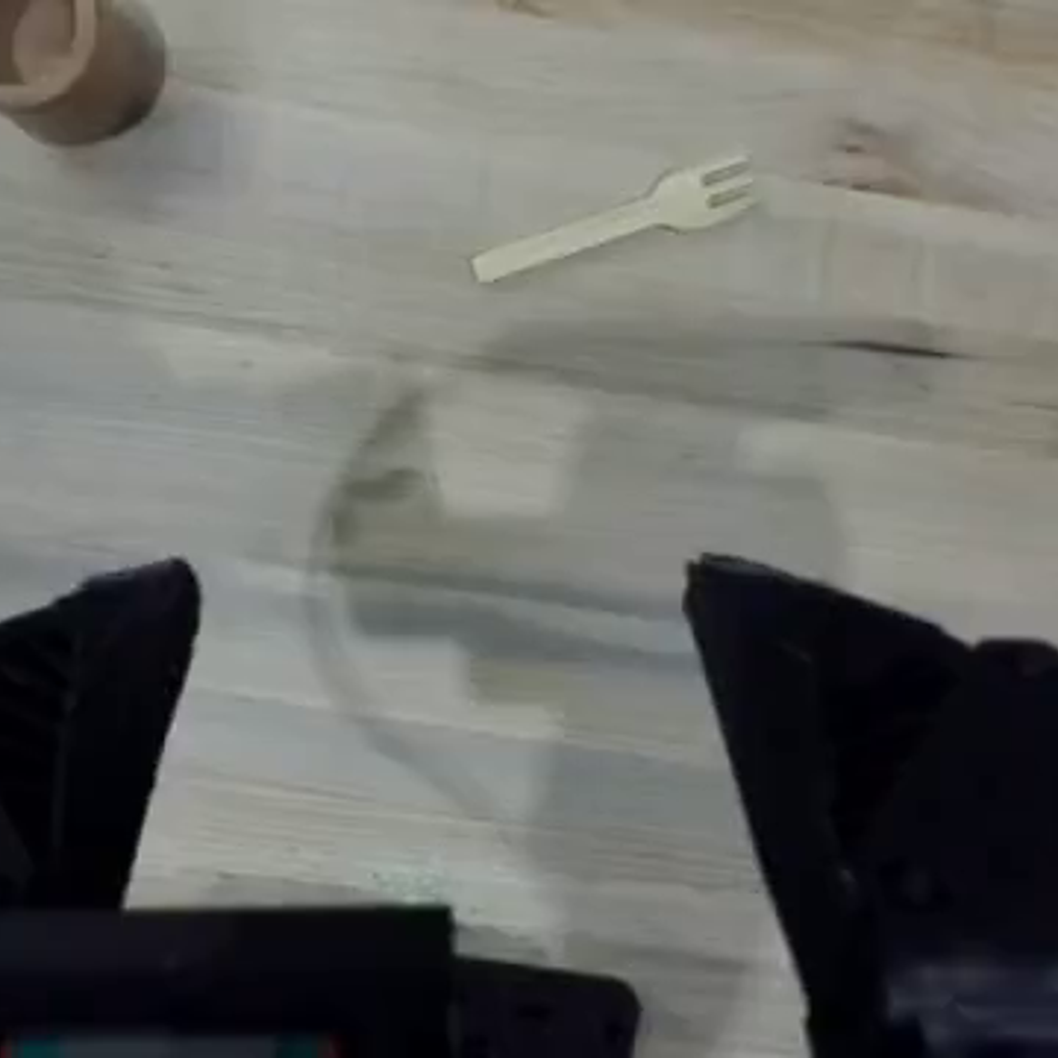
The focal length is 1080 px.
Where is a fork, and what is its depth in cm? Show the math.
Pixel: (700, 195)
Opposite edges: (498, 247), (751, 183)
Size in pixels = √((751 − 498)² + (247 − 183)²) = 261 px
Real size ≈ 10.0 cm
Distance from the camera = focal length × real size / size in pixels = 1080 × 10.0 / 261 = 41.4 cm
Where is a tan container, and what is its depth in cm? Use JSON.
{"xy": [86, 83], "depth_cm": 36.8}
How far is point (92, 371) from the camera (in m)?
0.426
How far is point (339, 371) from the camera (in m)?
0.425
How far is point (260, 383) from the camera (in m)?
0.426
